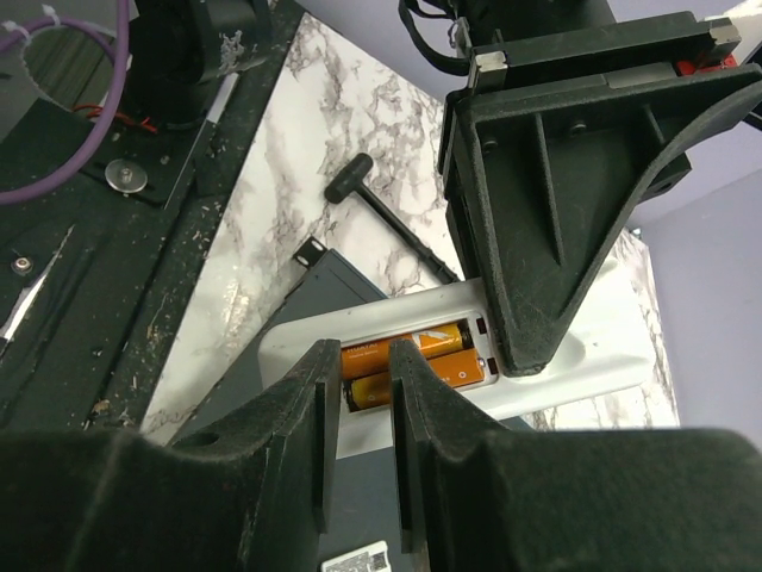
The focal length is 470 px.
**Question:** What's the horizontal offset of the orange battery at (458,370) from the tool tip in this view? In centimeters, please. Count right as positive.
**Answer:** 3.0

